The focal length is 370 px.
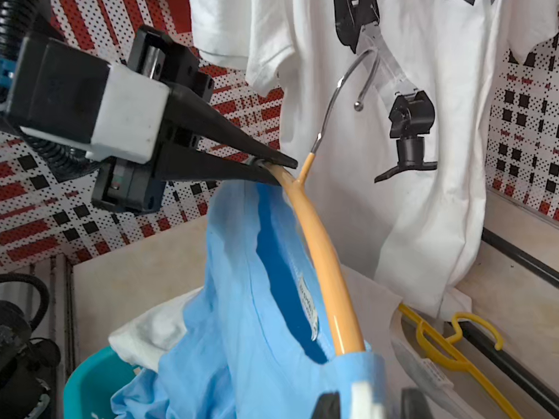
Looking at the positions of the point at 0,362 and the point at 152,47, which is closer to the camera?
the point at 152,47

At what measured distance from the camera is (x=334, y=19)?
39.1cm

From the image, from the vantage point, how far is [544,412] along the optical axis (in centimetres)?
34.1

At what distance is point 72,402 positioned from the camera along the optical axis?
14.77 inches

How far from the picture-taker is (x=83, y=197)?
0.756 metres

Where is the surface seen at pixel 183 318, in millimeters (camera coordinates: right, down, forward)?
(-94, 106, 420)

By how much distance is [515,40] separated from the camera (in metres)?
0.439

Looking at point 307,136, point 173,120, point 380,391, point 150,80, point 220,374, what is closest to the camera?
point 380,391

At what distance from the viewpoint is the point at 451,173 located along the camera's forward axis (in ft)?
1.476

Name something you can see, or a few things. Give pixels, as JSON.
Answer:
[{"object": "tan hanger", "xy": [323, 255]}, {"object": "yellow hanger", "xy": [454, 357]}]

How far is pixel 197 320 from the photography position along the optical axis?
39.6 cm

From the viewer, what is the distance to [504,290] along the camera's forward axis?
47.9 cm

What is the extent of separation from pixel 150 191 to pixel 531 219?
2.050 ft

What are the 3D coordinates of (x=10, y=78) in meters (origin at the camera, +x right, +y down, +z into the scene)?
(-0.096, -0.045, 0.165)

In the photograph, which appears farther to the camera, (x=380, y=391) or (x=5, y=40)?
(x=5, y=40)

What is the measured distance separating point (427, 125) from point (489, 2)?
14.4cm

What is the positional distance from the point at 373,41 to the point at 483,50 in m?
0.133

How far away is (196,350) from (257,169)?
0.673 feet
